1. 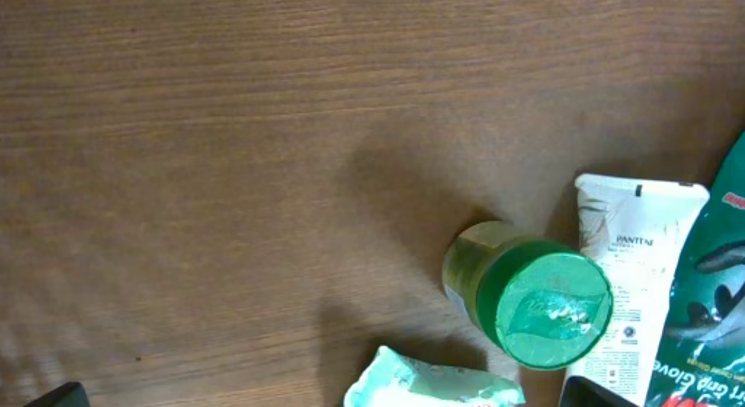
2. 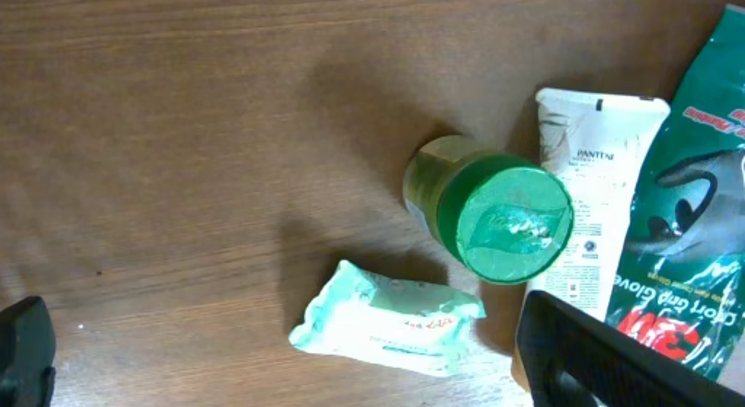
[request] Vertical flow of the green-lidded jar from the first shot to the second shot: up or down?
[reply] up
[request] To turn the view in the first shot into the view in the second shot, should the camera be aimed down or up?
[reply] down
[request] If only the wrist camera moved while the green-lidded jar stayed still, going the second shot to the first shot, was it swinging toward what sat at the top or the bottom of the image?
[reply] the top
